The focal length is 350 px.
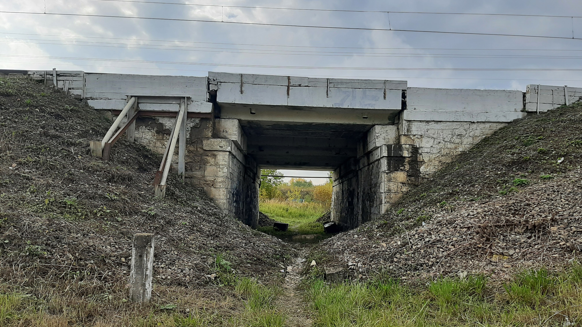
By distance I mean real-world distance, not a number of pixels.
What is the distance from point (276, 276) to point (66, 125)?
5990 millimetres

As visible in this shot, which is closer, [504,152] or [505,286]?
[505,286]

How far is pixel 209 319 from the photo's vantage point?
369 centimetres

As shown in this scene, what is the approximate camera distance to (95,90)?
917 centimetres

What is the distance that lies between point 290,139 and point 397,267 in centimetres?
804

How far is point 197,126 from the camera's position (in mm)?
8906

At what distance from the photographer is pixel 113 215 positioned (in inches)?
223

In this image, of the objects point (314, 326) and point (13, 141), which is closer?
point (314, 326)

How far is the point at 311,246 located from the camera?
28.4ft

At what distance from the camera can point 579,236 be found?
174 inches

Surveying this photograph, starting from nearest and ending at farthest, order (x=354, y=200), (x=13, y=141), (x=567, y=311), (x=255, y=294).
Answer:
(x=567, y=311), (x=255, y=294), (x=13, y=141), (x=354, y=200)

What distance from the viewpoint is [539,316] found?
3268 mm

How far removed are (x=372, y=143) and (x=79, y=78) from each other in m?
8.00

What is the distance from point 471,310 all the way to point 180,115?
23.8 feet

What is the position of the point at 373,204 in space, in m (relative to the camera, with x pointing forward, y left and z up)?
(9.69, -2.27, -1.13)

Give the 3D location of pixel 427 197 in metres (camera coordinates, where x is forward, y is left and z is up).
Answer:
(7.67, -2.97, -0.74)

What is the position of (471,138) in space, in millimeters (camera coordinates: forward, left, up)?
(9273, -4745, 666)

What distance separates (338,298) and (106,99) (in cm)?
793

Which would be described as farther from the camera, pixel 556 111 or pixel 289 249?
pixel 556 111

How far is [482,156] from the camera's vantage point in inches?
328

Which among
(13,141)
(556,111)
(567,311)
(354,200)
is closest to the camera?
(567,311)

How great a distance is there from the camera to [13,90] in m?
8.59

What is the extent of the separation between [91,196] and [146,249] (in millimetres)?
2825
